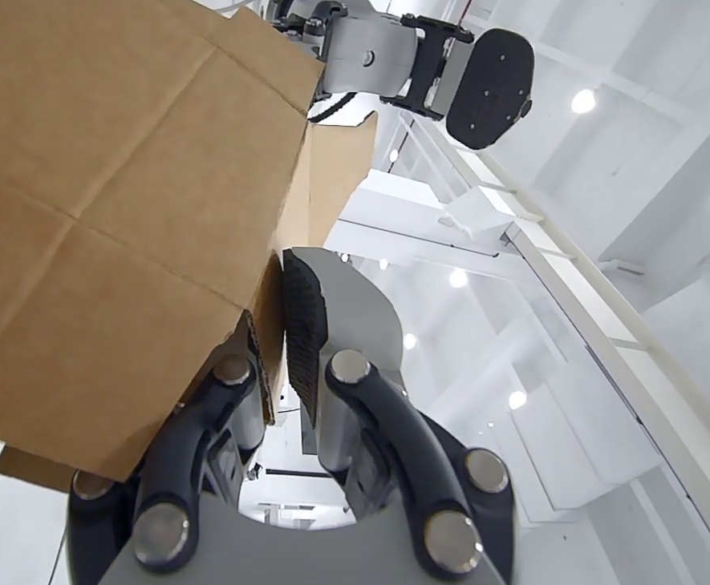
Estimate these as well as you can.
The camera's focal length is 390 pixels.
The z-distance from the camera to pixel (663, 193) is 4.43 m.
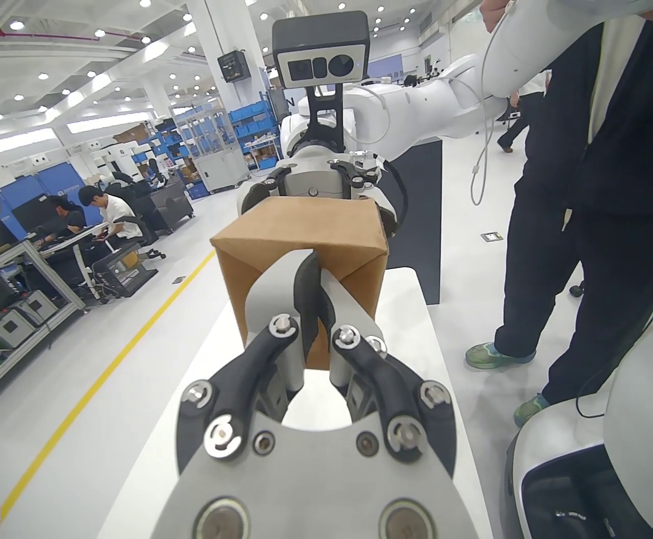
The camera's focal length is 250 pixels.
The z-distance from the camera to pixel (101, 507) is 0.97 m.
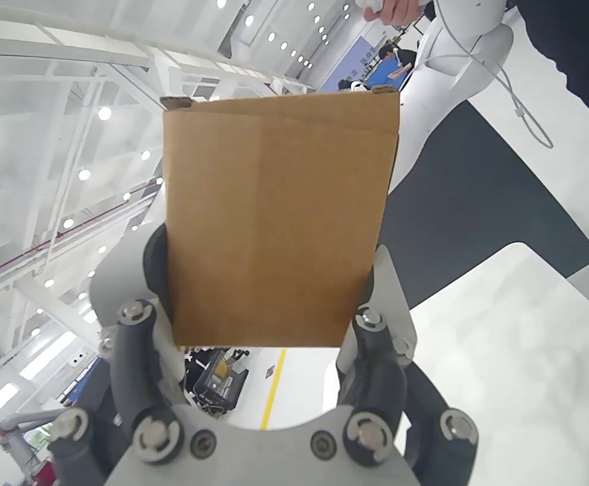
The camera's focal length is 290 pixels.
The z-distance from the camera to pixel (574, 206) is 1.38 m.
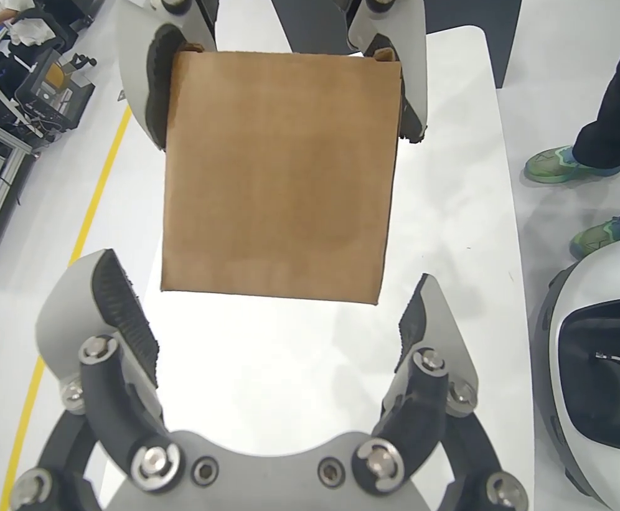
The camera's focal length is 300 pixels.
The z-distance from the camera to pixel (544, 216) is 1.00 m.
